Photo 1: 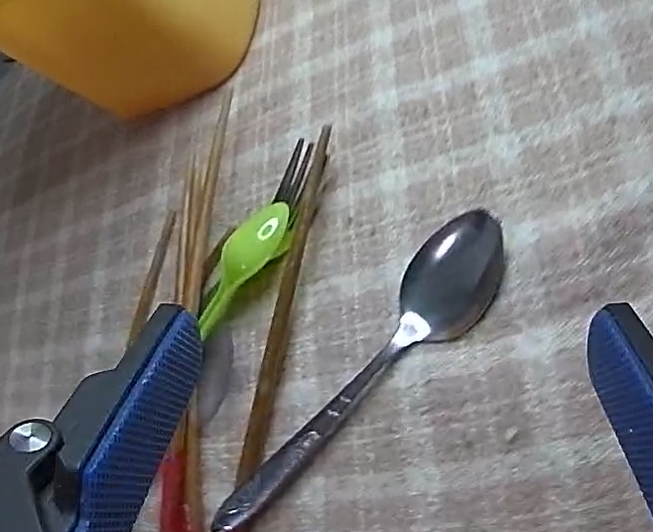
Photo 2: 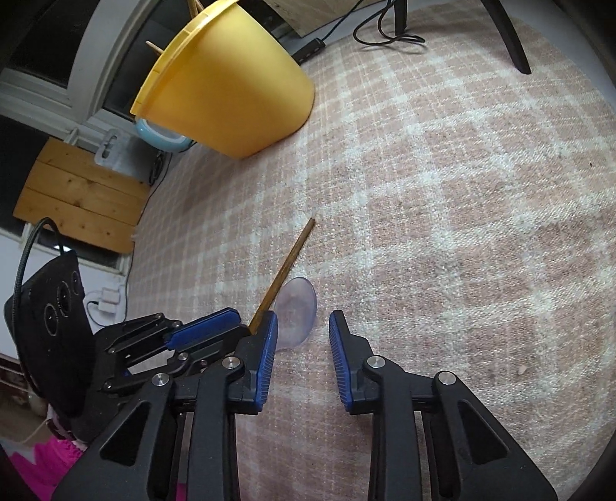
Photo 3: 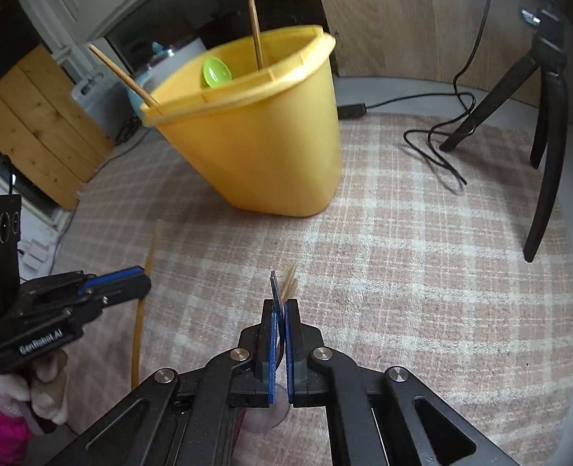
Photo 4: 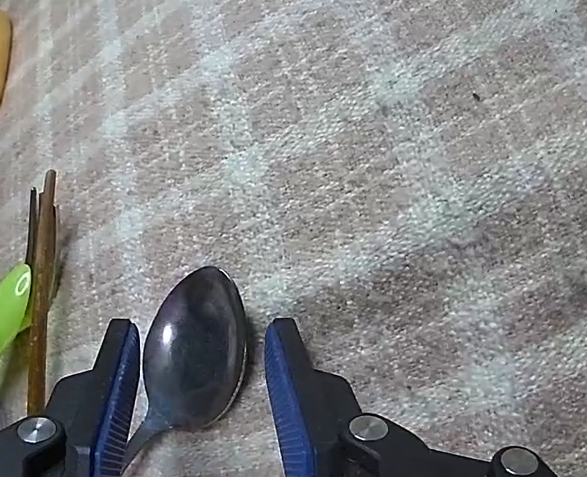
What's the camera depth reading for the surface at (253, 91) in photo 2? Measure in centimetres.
16 cm

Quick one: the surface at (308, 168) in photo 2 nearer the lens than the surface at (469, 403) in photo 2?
no

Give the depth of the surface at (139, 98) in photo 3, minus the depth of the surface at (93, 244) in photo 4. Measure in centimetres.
15 cm

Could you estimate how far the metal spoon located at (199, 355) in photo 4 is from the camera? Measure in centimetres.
12 cm

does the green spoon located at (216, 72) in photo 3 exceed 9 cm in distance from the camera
yes

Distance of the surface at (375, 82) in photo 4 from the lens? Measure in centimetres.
13 cm

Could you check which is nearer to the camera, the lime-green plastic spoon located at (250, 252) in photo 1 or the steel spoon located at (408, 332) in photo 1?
the steel spoon

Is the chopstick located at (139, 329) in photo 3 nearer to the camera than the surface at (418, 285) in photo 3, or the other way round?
the surface at (418, 285) in photo 3

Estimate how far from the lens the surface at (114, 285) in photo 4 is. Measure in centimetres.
16 cm

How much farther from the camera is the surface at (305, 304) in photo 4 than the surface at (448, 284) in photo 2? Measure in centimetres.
3 cm

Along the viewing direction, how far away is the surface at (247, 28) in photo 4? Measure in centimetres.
15 cm

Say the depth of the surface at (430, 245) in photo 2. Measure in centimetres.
11 cm

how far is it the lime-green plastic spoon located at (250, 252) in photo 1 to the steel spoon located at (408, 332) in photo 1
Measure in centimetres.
8 cm

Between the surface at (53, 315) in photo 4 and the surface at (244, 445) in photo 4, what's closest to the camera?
the surface at (244, 445) in photo 4

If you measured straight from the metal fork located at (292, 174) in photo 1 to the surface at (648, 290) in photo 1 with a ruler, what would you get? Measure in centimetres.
16 cm

